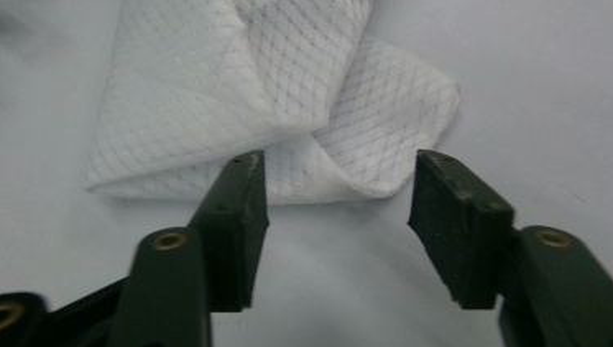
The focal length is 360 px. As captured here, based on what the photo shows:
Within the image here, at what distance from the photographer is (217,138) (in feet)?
0.428

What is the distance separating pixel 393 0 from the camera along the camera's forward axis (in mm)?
194

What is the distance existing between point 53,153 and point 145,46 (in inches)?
3.30

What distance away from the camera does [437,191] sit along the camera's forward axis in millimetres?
83

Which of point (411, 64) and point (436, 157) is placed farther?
point (411, 64)

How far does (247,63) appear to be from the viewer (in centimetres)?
12.7

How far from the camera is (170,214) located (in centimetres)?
15.9

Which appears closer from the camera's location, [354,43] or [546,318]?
[546,318]

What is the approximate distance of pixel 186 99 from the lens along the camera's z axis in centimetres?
13.7

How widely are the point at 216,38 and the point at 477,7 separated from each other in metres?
0.136

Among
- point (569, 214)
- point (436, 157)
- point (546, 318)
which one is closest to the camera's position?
point (546, 318)

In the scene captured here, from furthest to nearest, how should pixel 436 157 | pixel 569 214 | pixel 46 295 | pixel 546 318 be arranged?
pixel 46 295 → pixel 569 214 → pixel 436 157 → pixel 546 318

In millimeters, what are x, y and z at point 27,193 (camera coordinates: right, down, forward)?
(-137, 10, 180)

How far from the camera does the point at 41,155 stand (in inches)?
7.46

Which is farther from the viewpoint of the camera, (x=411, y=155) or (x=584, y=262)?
(x=411, y=155)

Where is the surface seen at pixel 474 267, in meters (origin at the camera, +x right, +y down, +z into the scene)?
(0.034, 0.019, 0.071)

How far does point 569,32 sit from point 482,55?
0.042 meters

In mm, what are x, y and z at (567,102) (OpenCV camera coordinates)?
(111, -30, 146)

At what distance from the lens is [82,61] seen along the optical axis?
219 millimetres

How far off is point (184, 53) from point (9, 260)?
0.122 m

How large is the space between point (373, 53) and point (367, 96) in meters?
0.027

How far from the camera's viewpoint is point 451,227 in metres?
0.077

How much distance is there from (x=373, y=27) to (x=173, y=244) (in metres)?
0.161
